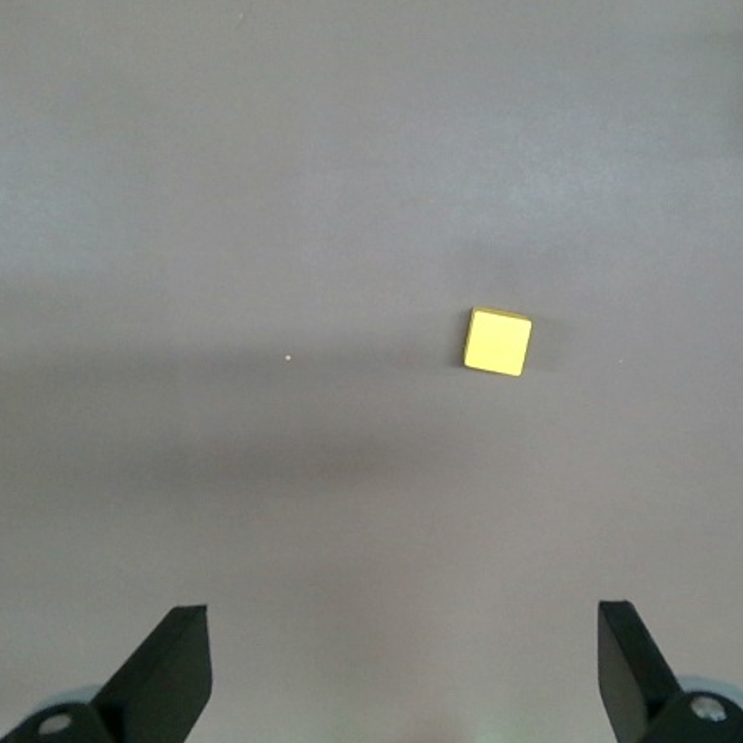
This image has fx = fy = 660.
Give me the fingertip distance to the block at (496, 344). Answer in millimetres. -> 418 mm
